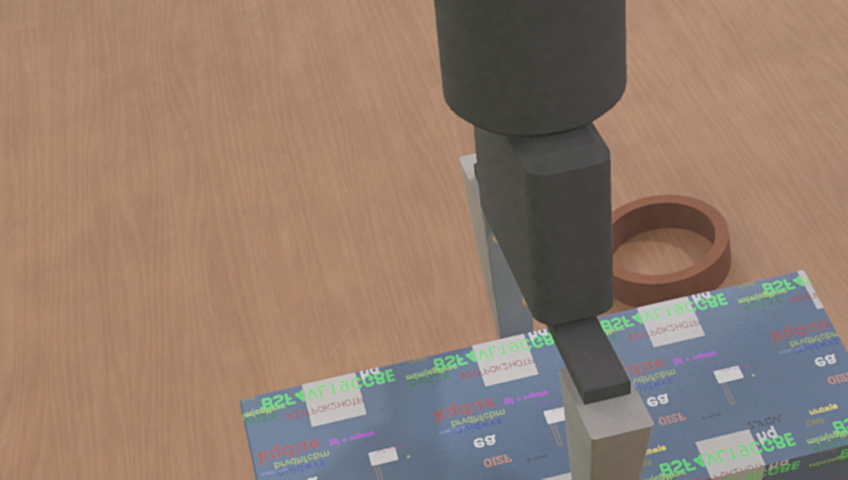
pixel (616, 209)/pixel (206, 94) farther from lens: pixel (206, 94)
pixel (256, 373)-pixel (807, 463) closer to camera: pixel (807, 463)
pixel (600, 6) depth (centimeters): 40.6
